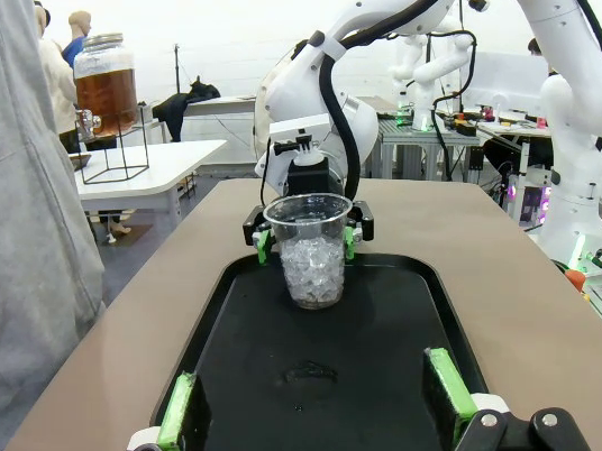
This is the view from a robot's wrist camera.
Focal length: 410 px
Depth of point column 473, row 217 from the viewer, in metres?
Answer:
Depth: 0.685 metres.
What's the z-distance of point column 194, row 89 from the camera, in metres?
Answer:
The depth is 3.186 metres.
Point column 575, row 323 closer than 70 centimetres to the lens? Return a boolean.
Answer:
True
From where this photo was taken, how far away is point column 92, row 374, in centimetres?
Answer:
The depth is 34.2 centimetres.
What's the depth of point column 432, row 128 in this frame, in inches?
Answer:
Around 90.3 inches.
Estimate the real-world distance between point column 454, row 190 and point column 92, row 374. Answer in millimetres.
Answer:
About 748 millimetres.
